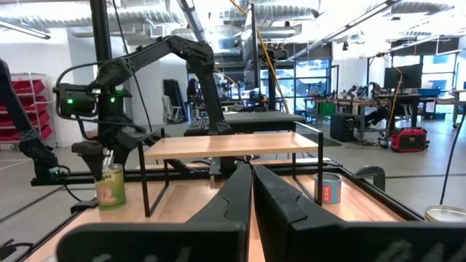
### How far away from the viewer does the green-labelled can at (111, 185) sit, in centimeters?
It's about 57.4 cm away.

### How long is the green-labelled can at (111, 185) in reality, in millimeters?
Probably 109 mm.

